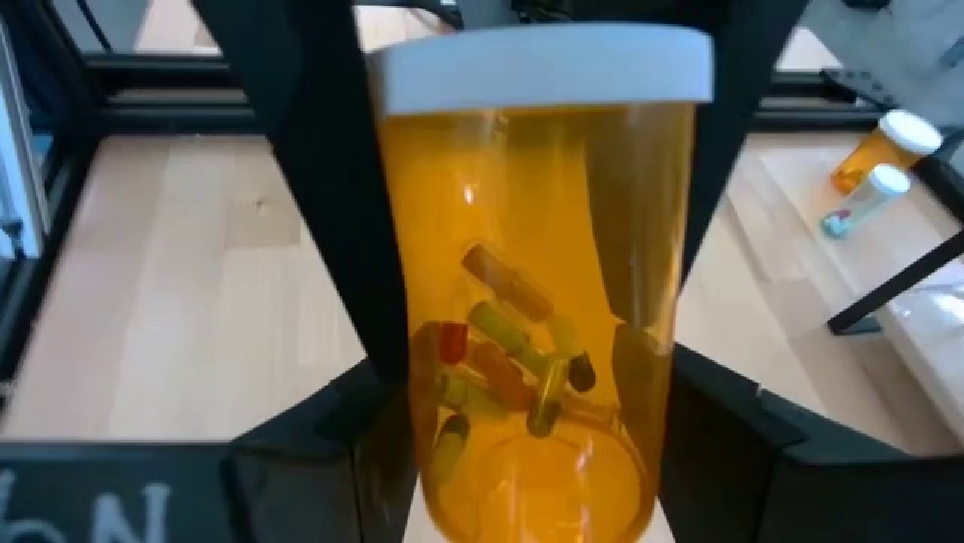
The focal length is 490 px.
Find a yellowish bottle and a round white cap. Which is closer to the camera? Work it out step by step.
Yellowish bottle: pixel (536, 115), depth ≈ 5.2 cm
Round white cap: pixel (912, 133), depth ≈ 39.3 cm
Comparison: 5.2 < 39.3
Closer to the camera: yellowish bottle
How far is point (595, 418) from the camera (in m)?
0.068
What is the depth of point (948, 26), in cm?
277.4
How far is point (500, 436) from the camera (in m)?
0.068
